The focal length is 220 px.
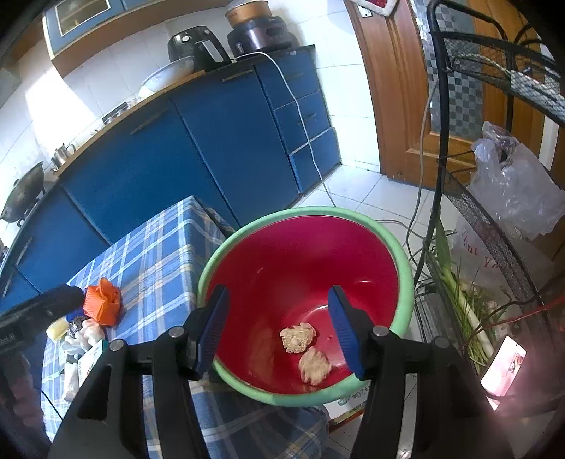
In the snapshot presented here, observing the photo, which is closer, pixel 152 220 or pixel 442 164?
pixel 442 164

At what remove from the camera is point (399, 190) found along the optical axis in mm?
1004

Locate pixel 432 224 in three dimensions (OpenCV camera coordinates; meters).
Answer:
(0.317, -0.020, 0.372)

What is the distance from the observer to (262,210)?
1040mm

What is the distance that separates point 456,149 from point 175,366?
3.575ft

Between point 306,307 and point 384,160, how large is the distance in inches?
37.34

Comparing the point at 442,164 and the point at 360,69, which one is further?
the point at 360,69

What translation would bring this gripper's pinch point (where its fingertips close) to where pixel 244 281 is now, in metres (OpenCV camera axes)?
(-0.055, 0.037, 0.194)

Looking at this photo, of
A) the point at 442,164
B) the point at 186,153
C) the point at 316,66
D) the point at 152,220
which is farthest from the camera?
the point at 316,66

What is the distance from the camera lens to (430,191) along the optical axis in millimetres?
911

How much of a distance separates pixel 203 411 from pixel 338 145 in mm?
1372

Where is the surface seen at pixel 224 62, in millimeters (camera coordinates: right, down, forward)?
(-238, -729, 686)

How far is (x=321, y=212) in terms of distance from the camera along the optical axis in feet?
0.937

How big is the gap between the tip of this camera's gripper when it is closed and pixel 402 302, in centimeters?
10.6

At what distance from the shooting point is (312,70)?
894 mm

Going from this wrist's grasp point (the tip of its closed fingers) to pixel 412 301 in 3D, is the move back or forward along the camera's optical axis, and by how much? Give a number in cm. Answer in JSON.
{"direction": "forward", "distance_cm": 2.4}

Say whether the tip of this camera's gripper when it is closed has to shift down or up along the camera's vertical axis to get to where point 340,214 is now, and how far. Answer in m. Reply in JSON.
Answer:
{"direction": "up", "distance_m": 0.061}

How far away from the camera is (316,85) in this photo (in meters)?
0.949

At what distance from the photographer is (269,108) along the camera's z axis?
83.7 cm

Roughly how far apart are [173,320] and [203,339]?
166mm

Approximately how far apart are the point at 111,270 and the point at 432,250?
692 millimetres

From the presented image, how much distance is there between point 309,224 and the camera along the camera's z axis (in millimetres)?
302

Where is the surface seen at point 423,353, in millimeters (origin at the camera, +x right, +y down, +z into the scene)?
(57, 47, 62)

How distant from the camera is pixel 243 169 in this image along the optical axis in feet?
2.885

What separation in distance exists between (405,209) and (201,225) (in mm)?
928

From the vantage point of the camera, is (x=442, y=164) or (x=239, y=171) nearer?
(x=442, y=164)

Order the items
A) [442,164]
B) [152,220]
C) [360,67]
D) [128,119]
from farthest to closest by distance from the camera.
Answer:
[360,67], [128,119], [152,220], [442,164]
